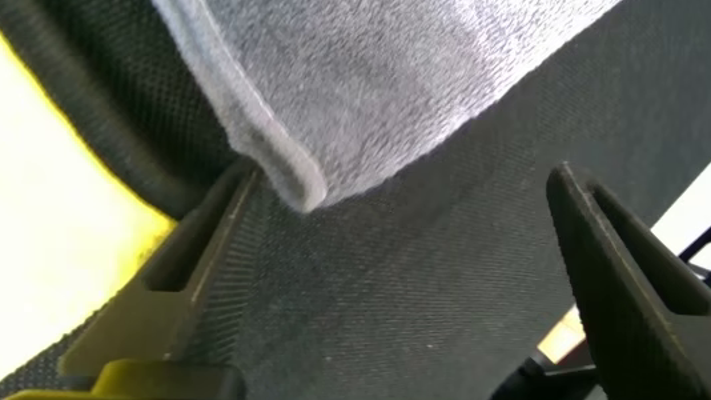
Which one's further back, point x=515, y=28 or the yellow towel located at x=5, y=171?
point x=515, y=28
For point x=278, y=90 and point x=630, y=40, which is farther from the camera?
point x=630, y=40
Would you say point x=321, y=228 or point x=223, y=243 is farther from the camera?
point x=321, y=228
In this picture, how far from the camera is point x=64, y=140, in centimetres?
8.6 cm
What is the direct line distance between point x=278, y=90 and the yellow towel located at x=5, y=171, in centimetres?
6.1 cm
